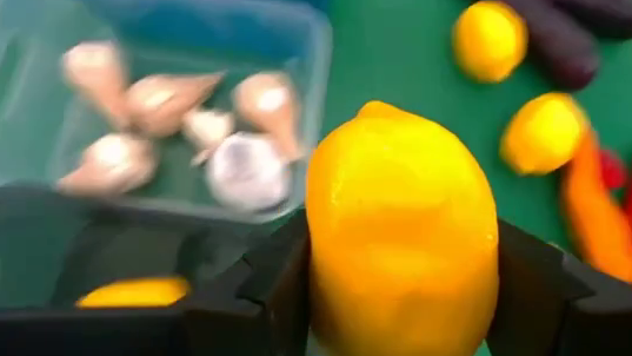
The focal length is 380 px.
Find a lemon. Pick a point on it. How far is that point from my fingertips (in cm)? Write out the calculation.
Where the fingertips would meet: at (381, 229), depth ≈ 10.9 cm
Lemon: at (491, 34), depth ≈ 31.1 cm
Ahead = object depth - fingertip depth = 31.1 - 10.9 = 20.2 cm
Right of the fingertips ≈ 10.9 cm
Down from the fingertips ≈ -12.4 cm
Straight-line distance = √(ahead² + right² + down²) = √(20.2² + 10.9² + (-12.4)²) = 26.1 cm
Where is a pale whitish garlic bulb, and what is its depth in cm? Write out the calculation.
Location: (119, 162)
Opposite edges: (107, 136), (107, 195)
Span in the image = 195 - 136 = 59 px
Real span ≈ 3.9 cm
Depth = focal length · real span / span in the image = 380 · 3.9 / 59 = 25.1 cm
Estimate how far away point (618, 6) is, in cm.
35.5
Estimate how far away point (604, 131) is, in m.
0.357
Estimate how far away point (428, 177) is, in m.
0.081
